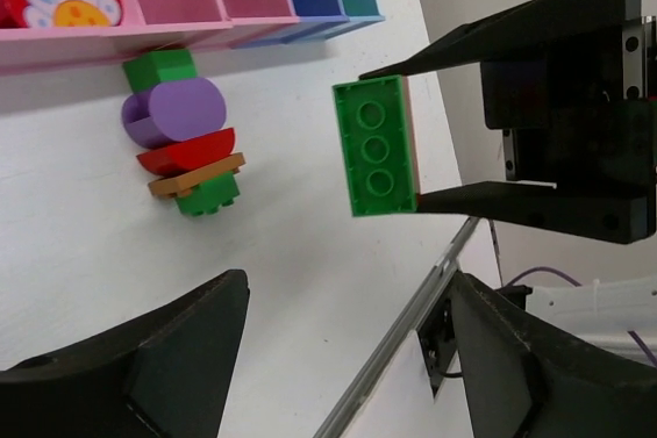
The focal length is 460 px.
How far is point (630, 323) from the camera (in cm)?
51.5
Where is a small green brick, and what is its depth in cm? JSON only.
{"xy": [161, 66], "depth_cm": 28.9}
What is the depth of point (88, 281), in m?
0.272
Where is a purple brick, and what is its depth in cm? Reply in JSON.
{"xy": [177, 110], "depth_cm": 29.6}
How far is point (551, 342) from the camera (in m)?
0.087
